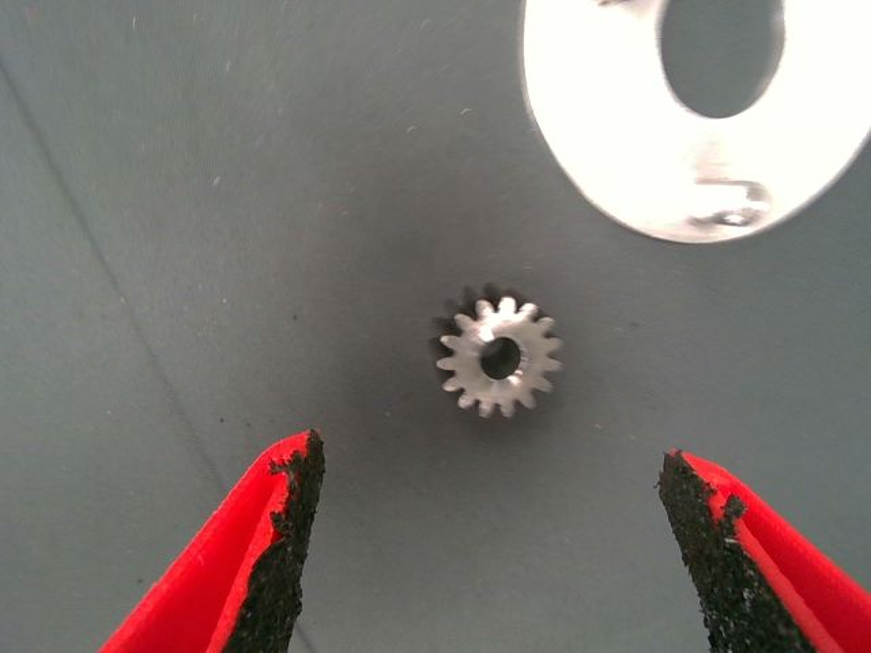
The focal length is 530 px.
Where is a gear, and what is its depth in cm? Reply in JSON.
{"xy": [509, 329], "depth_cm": 17.3}
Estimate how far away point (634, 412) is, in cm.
21.4
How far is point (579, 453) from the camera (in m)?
0.215
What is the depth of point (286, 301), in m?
0.181
